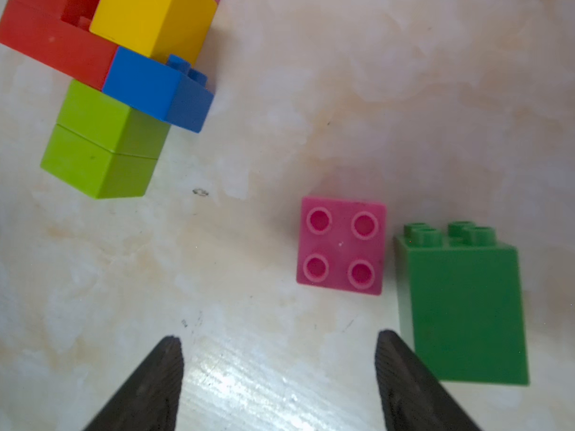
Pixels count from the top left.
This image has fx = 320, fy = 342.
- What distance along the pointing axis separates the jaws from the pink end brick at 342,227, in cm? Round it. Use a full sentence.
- The approach-axis offset between the TCP and the pink end brick at 342,227 is 3 cm.
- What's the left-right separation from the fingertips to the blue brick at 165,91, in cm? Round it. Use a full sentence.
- The lateral move that lines the hand up with the blue brick at 165,91 is 5 cm left.
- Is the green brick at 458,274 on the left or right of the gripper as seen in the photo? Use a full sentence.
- From the hand's current position, the green brick at 458,274 is to the right.
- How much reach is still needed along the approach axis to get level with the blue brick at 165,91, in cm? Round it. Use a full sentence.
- The forward offset of the blue brick at 165,91 from the gripper's fingertips along the gripper's pointing direction is 6 cm.
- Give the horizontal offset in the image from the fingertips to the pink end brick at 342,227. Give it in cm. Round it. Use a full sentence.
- Lining my fingers up with the pink end brick at 342,227 takes a sideways move of 2 cm right.
